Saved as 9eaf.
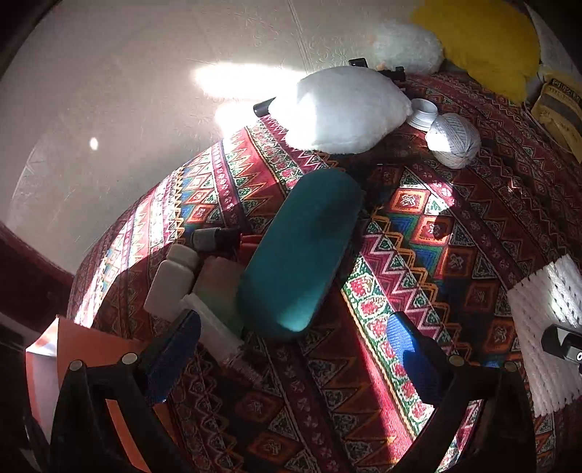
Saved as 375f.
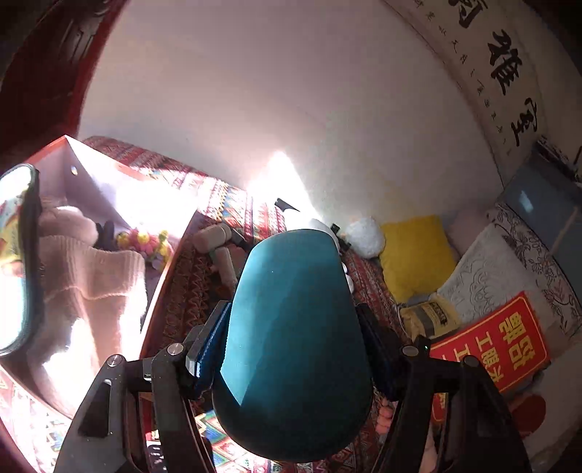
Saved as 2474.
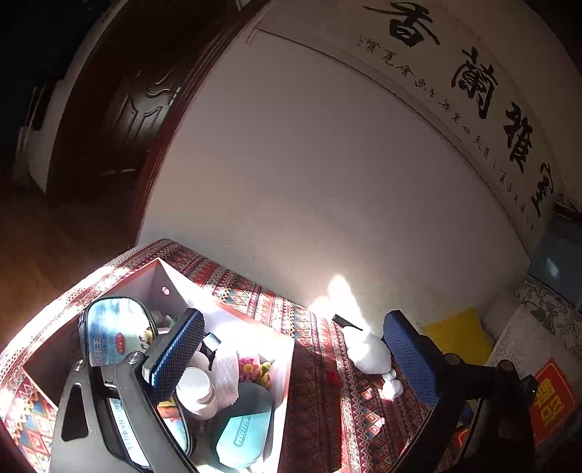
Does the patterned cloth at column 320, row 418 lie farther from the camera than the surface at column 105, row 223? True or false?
false
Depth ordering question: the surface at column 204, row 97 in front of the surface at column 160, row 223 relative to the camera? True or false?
true
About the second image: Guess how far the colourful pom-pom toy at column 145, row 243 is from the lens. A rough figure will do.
10 inches from the camera.
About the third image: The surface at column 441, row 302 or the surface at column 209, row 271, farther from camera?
The surface at column 441, row 302 sits farther back.
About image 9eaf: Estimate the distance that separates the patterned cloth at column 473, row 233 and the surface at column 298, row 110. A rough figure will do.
Around 9 inches, point to point.
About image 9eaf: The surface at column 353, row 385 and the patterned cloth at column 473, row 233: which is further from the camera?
The patterned cloth at column 473, row 233 is the farther one.
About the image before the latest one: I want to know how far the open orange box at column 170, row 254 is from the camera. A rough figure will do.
Around 9 inches.
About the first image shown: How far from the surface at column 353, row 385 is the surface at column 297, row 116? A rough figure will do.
Roughly 11 inches.
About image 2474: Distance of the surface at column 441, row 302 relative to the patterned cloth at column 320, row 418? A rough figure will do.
Looks like 31 inches.
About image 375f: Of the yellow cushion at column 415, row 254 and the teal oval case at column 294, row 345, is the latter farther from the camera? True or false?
false
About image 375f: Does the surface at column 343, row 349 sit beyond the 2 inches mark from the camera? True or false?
true
